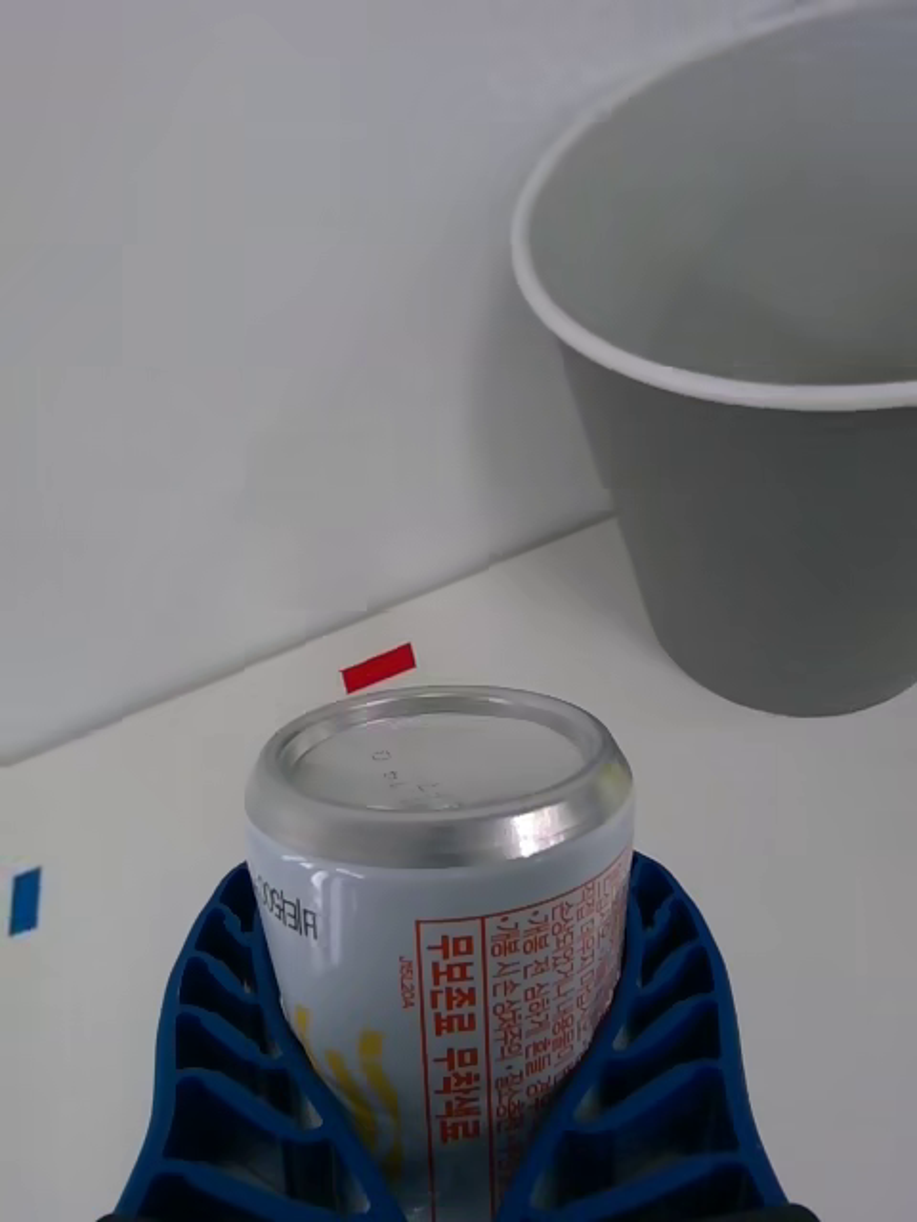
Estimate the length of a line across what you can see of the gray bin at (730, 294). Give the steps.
Actual size ≈ 26.8 cm
Opposite edges: (715, 54), (715, 690)
Apparent size = 690 − 54 = 636 px
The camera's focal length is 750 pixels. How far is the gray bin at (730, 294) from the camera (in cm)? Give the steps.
Depth = focal length × actual size ÷ apparent size = 750 × 26.8 ÷ 636 = 31.6 cm
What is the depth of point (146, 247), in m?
0.280
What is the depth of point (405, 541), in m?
0.438
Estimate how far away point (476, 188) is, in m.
0.296
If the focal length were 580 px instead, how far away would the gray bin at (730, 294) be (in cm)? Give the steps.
Depth = focal length × actual size ÷ apparent size = 580 × 26.8 ÷ 636 = 24.4 cm
